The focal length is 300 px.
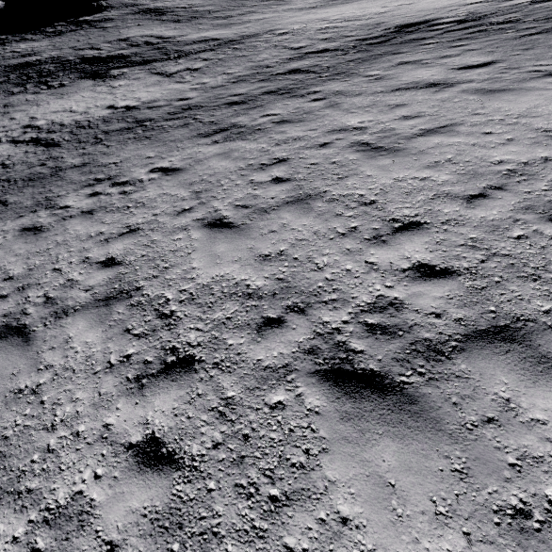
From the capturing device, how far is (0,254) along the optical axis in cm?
735

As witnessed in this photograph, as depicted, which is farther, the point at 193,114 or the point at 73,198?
the point at 193,114

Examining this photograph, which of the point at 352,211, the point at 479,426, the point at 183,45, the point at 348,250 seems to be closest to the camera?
the point at 479,426

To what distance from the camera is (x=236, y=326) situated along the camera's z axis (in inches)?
168

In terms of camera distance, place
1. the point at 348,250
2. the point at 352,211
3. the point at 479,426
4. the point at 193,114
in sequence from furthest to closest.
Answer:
the point at 193,114
the point at 352,211
the point at 348,250
the point at 479,426

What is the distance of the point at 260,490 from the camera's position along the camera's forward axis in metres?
2.86

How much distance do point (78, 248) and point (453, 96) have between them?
10.6 meters

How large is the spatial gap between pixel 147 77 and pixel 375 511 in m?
24.9

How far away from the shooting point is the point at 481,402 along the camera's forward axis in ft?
9.83

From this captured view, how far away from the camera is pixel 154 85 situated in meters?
18.1

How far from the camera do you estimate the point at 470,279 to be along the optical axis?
4.03 meters

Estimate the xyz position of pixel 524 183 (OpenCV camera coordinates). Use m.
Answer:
(4.22, -1.58, 5.17)

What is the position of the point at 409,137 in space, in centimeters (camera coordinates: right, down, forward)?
(321, -336, 727)

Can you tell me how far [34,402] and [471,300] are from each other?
588 cm

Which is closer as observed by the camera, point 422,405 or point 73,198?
point 422,405

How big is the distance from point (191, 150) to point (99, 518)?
31.5 feet

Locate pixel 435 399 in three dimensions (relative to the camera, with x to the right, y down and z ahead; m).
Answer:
(1.60, 1.24, 3.10)

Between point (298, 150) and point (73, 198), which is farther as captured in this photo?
point (73, 198)

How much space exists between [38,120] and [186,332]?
775 inches

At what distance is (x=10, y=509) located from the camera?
3183mm

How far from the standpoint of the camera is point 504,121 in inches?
269

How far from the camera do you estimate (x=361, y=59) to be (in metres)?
13.6

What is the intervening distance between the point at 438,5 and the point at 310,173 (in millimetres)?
21930
